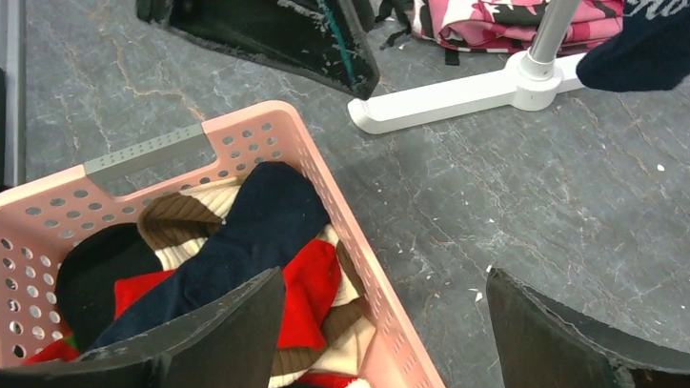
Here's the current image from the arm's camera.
how far ahead along the gripper direction is the navy sock seen at x=651, y=56 Answer: 14.2 centimetres
What's the left-right separation from the fingertips to the navy sock seen at x=651, y=56? Answer: right by 15.1 centimetres
